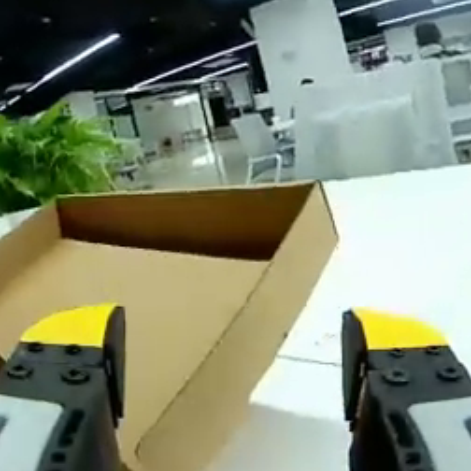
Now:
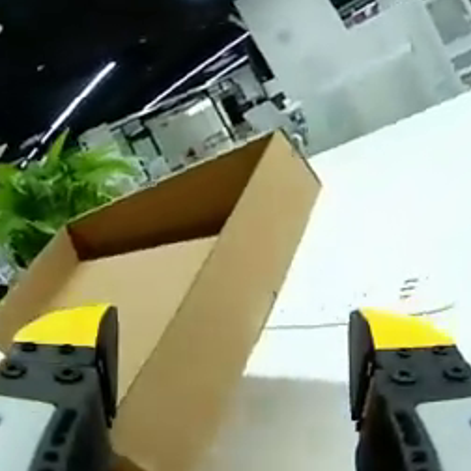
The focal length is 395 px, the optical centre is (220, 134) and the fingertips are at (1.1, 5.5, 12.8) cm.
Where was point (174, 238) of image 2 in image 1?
[177, 247]
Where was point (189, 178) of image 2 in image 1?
[207, 198]
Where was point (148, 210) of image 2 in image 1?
[152, 213]
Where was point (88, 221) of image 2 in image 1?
[82, 203]
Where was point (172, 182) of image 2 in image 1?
[187, 196]
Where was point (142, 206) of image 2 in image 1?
[147, 208]
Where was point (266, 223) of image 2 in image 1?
[289, 269]
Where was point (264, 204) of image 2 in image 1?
[291, 251]
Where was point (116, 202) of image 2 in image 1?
[117, 195]
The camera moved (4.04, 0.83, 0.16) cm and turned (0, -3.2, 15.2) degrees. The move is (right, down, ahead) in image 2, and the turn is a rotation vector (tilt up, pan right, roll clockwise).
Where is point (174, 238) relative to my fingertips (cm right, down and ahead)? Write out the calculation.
In image 1: (177, 247)
Lens distortion: small
Without the rotation = (177, 247) rotated by (0, 3.2, -15.2) degrees = (230, 251)
Shift in x = 230 - 174 = 56 px
Pixels from centre = 230 - 220 = 10 px
Depth = (focal length * move right - pixels from centre * move ahead) / shift = (395 * 4.04 - 10 * 0.16) / 56 = (1595.8 - 1.6) / 56 = 1594.2 / 56 = 28.5 cm
Right of the camera ~ -3.4 cm
Down from the camera ~ 7.7 cm
Offset = (right, down, depth) - fingertips = (-3.4, 7.7, 28.5) - (1.1, 5.5, 12.8) = (-4.5, 2.2, 15.7) cm
Between the fingers? no
